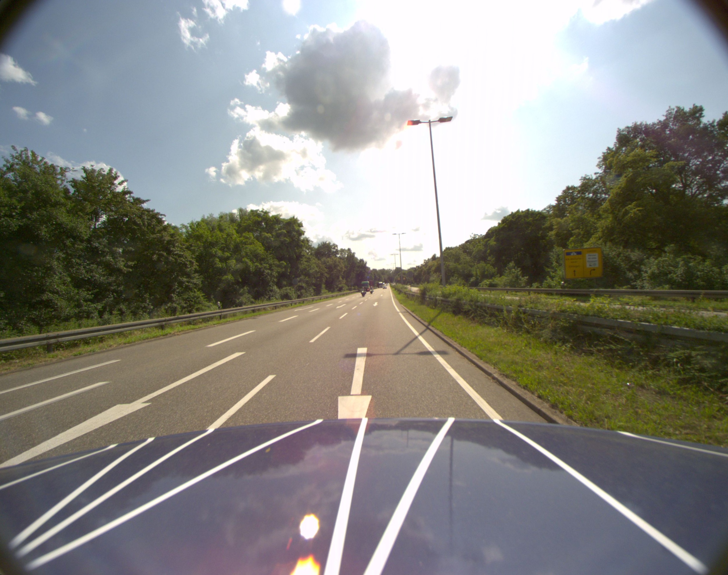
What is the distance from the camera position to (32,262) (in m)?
9.49

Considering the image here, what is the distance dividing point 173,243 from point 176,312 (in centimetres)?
420

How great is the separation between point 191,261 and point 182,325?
5.71 meters

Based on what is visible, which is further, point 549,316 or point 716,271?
point 716,271

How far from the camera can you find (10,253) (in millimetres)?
9123

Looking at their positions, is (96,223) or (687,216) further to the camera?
(687,216)

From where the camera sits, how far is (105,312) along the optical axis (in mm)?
12229

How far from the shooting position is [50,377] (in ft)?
20.0

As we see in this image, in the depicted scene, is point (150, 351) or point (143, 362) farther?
point (150, 351)

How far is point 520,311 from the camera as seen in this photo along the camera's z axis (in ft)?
21.5

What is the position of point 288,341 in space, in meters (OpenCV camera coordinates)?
(-2.59, 1.72, 8.60)

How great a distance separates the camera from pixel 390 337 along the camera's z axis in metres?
8.55

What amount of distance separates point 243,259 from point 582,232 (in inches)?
1577

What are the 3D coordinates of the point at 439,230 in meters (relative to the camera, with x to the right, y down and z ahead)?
(3.93, -3.17, 13.53)

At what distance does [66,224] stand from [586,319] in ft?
55.1

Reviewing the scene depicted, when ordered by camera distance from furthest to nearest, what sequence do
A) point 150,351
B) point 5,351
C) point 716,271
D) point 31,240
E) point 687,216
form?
point 687,216, point 716,271, point 31,240, point 150,351, point 5,351

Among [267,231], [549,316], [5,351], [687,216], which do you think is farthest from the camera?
[267,231]

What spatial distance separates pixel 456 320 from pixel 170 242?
16.7 metres

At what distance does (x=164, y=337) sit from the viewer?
1070 centimetres

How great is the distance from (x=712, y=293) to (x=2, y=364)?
1129 inches

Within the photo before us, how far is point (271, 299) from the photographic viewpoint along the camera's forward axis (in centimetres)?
3070

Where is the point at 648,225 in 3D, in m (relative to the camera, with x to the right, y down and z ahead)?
(22.18, -5.06, 20.04)

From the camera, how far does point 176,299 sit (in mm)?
16448
